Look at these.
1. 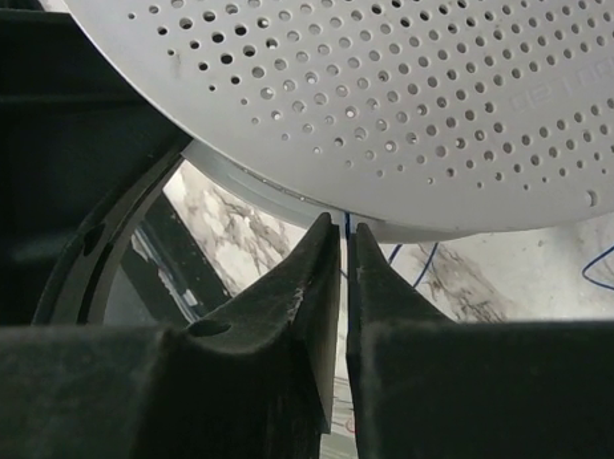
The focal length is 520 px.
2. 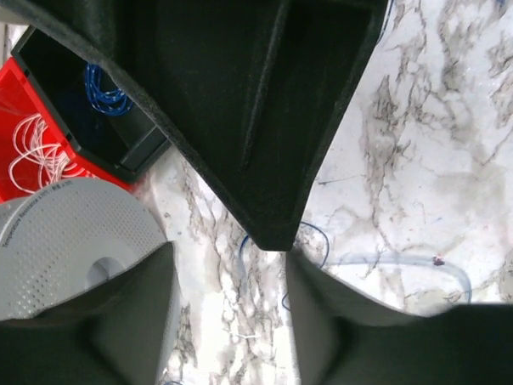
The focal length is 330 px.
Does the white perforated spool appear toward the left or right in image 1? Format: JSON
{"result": "right"}
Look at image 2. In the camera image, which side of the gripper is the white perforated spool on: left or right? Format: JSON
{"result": "left"}
